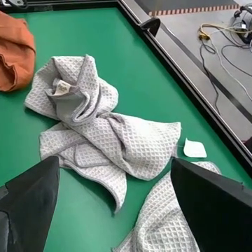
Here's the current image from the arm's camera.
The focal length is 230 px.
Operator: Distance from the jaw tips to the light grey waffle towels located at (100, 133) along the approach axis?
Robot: 25.5 cm.
